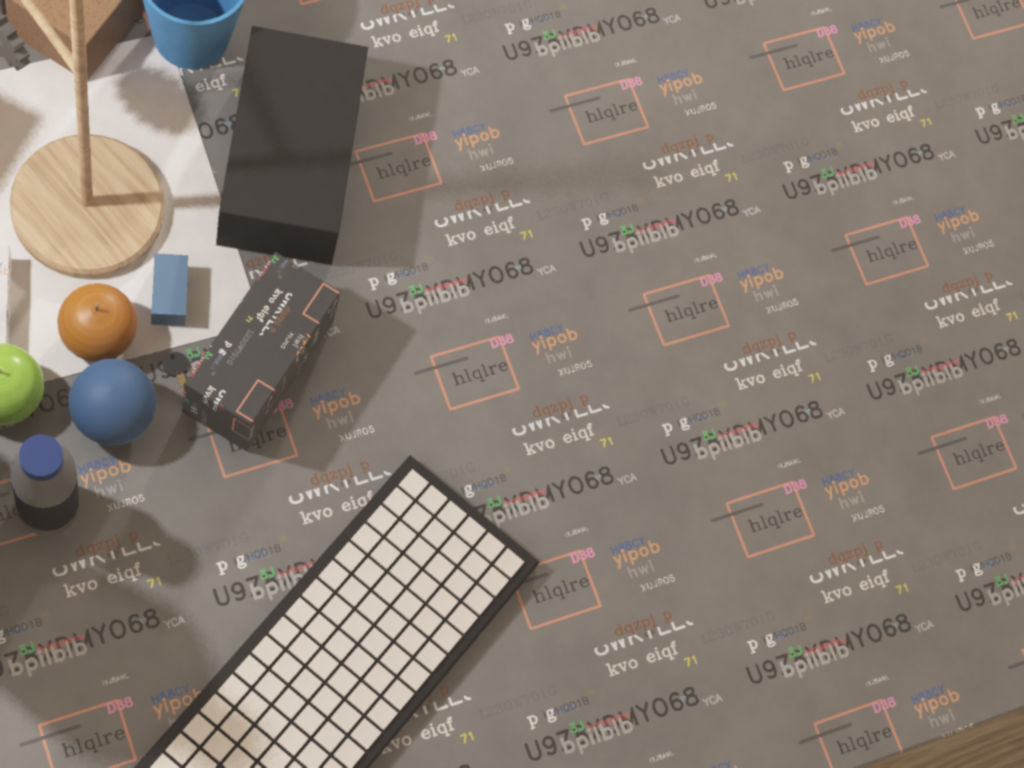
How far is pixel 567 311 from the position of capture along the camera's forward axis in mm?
1758

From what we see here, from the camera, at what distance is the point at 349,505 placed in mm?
1677

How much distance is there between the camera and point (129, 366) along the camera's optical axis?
1628 millimetres

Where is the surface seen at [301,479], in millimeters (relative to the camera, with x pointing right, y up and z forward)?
(-162, -73, 1677)

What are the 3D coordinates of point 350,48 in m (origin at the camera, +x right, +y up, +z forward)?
(-0.128, 0.265, 1.725)

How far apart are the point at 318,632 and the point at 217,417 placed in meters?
0.18

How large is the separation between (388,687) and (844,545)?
38.4cm

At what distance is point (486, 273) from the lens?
1757mm

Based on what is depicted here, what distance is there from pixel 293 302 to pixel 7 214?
0.810ft

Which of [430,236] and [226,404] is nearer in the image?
[226,404]

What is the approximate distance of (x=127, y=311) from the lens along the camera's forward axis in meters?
1.65

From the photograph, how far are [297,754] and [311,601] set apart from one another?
4.49 inches

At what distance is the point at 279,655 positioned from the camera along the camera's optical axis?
161.6 cm

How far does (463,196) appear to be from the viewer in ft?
5.83

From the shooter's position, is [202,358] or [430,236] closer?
[202,358]

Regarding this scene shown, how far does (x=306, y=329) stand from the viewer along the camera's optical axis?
1.64 metres
